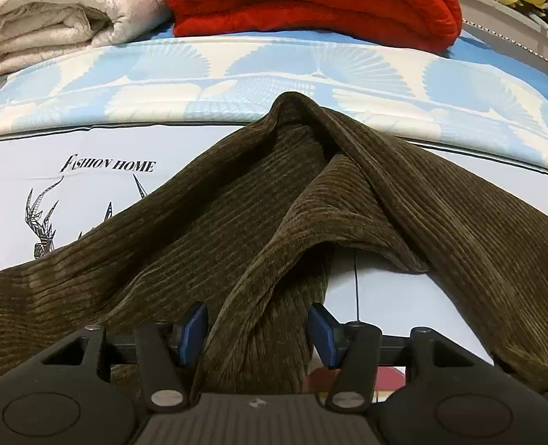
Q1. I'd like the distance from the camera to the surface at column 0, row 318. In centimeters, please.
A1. 15.1 cm.

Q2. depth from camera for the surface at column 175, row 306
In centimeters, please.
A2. 19.2 cm.

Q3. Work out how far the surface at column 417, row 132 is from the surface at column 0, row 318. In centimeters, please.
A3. 44.8 cm.

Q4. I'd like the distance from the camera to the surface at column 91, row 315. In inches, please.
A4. 7.2 in.

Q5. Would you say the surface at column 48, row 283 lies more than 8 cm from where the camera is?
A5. Yes.

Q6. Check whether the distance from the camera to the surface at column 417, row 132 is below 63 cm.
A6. Yes.

